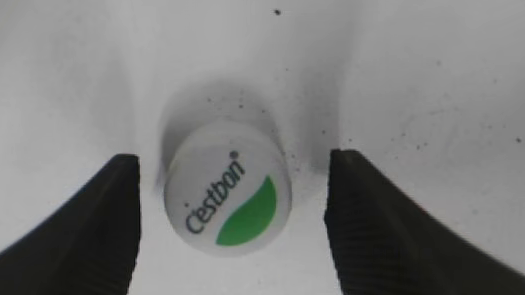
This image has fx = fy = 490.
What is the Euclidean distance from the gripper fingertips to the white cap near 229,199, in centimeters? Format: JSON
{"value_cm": 0.9}
